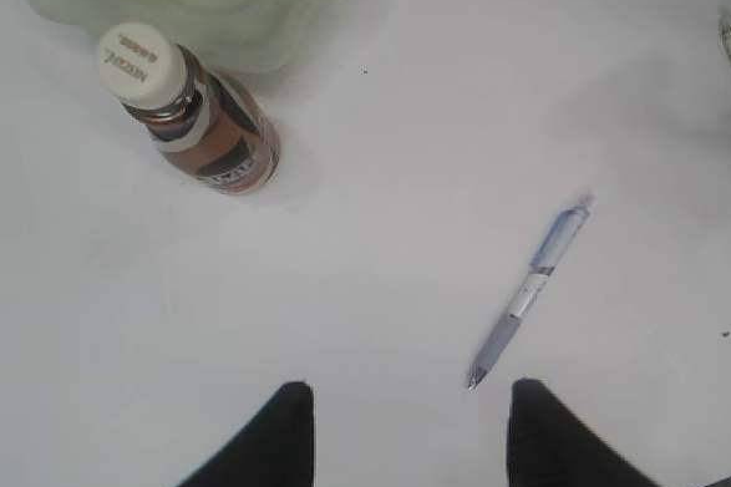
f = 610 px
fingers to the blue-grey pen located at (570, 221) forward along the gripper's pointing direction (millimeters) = 282
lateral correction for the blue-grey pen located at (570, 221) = right
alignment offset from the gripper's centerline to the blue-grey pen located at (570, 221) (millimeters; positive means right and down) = [107, 44]
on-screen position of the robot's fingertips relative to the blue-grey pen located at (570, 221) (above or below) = below
